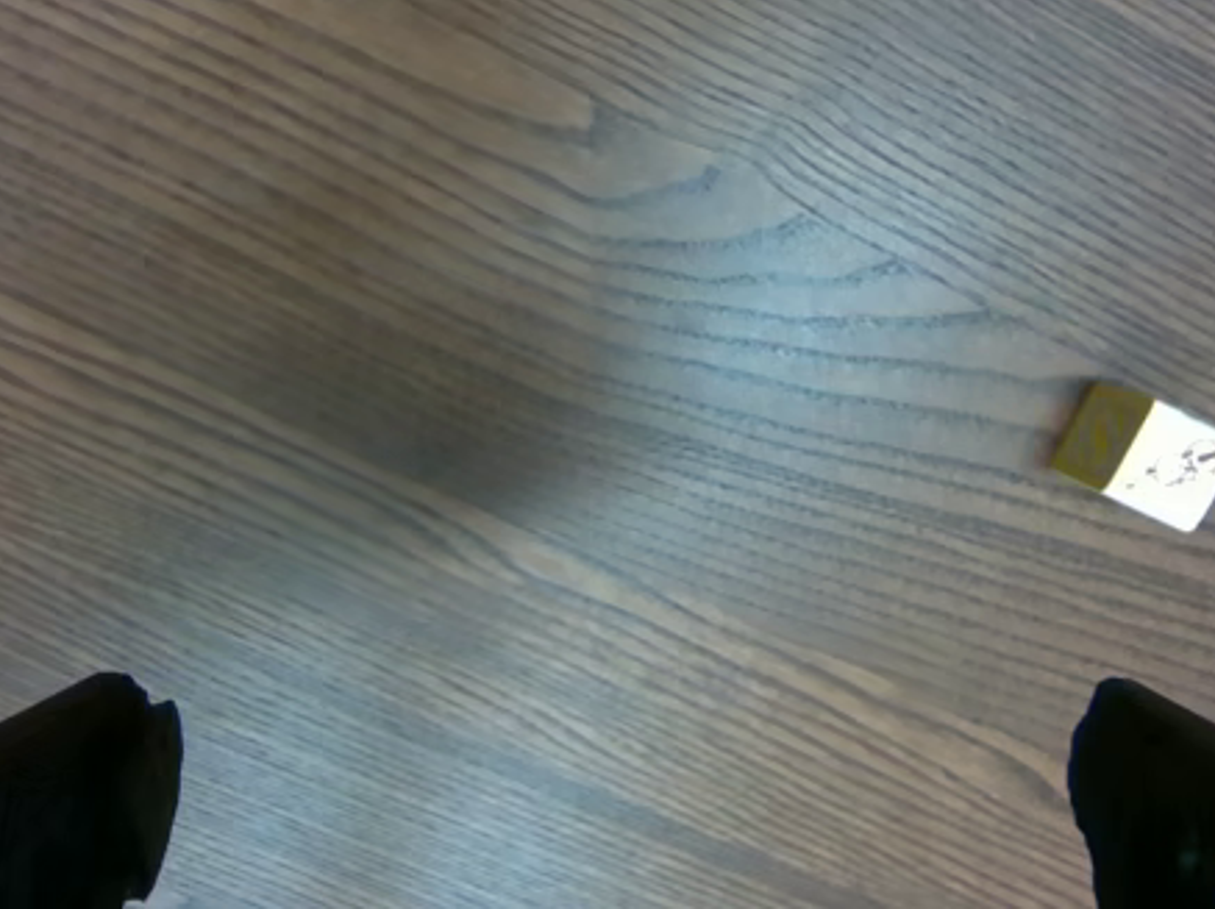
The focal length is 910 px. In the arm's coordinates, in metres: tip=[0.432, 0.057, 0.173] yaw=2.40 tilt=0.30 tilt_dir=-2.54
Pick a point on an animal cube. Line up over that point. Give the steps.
Animal cube: at (1141, 451)
Spot straight below the gripper: (547, 424)
Offset right in the image ~ 0.166 m
Offset up in the image ~ -0.002 m
Image right, in the arm's axes = (cos(yaw), sin(yaw)) = (cos(2.40), sin(2.40)) = (-0.737, 0.675)
Image up, in the arm's axes = (-sin(yaw), cos(yaw)) = (-0.675, -0.737)
Move = offset right * image right + offset up * image up = 0.166 * (-0.737, 0.675) + (-0.002) * (-0.675, -0.737) = (-0.121, 0.114) m
New position = tip + move = (0.432, 0.057) + (-0.121, 0.114) = (0.311, 0.171) m
Length of the move = sqrt((-0.121)**2 + 0.114**2) = 0.166 m
Lined up already (within 0.02 m)? 0.166 >= 0.02, so no
